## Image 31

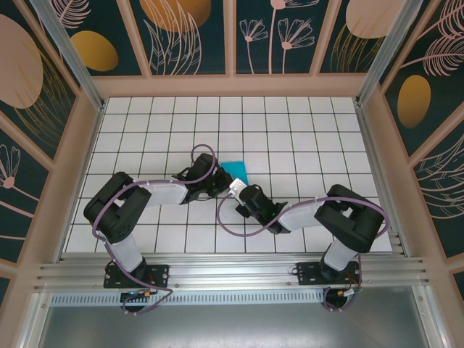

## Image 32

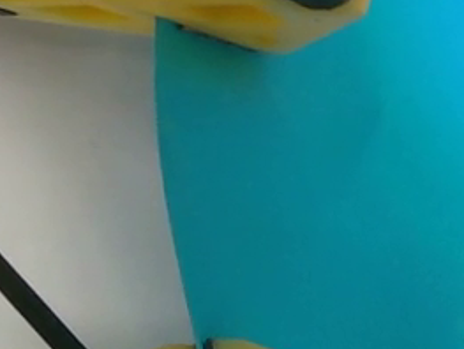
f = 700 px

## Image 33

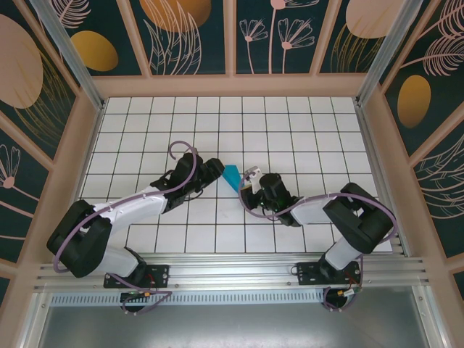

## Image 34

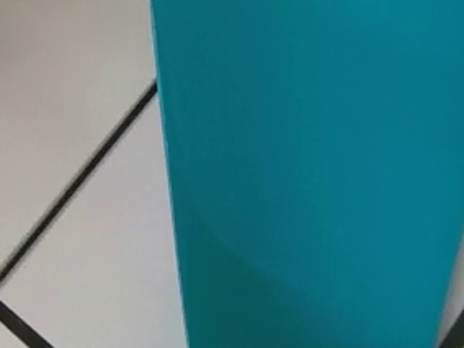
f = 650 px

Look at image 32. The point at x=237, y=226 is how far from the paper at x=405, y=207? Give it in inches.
1.4
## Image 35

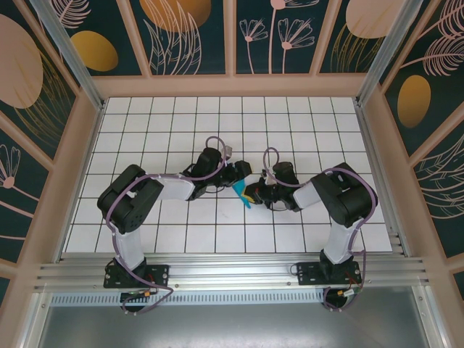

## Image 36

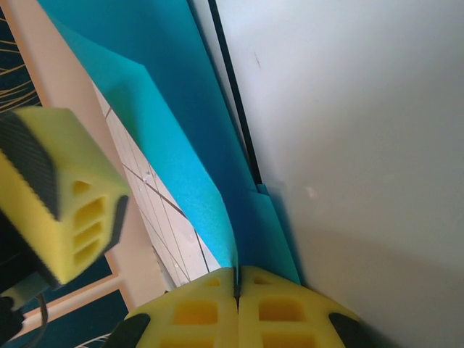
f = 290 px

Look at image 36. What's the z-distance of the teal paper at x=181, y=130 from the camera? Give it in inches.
3.1
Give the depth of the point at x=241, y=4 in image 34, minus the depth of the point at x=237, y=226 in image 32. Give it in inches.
1.6
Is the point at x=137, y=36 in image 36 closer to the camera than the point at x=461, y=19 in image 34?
Yes.
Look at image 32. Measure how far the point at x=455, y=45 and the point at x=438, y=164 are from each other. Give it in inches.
1.1
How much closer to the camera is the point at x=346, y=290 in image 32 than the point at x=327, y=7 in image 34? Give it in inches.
1.5
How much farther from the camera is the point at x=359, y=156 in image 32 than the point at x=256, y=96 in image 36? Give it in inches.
2.8
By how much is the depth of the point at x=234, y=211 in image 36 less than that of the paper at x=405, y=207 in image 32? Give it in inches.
2.2
